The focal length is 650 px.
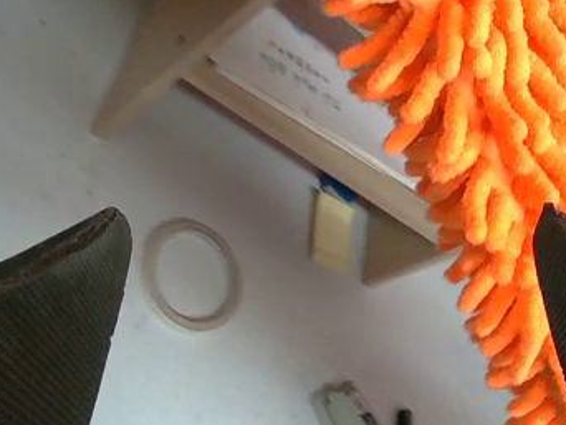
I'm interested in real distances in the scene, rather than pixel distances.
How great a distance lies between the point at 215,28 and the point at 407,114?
27.4 centimetres

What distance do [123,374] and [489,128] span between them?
0.379m

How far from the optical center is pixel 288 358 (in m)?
0.597

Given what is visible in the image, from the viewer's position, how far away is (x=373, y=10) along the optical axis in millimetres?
178

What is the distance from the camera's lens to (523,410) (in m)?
0.250

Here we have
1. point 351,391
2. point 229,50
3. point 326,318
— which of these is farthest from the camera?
point 326,318

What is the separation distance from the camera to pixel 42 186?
1.625 ft

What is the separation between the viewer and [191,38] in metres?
0.453

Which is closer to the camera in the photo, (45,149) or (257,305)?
(45,149)

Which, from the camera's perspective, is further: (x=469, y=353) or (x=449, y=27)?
(x=469, y=353)

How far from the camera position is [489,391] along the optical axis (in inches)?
30.89

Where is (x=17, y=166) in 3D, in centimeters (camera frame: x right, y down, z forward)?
(-19.2, -3.5, 48.7)

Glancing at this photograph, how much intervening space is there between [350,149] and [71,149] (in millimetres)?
220

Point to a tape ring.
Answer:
[151,273]

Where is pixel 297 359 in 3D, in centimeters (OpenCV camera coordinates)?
(1.4, 13.1, 60.2)

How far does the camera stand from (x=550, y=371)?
23.4 cm

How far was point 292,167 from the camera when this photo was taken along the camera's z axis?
685 mm

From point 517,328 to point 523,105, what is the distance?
0.088m
